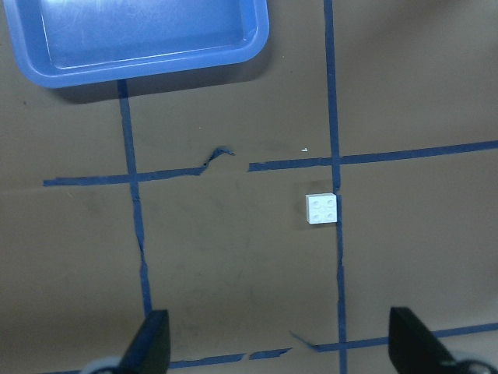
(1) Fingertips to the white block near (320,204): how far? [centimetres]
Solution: Roughly 27cm.
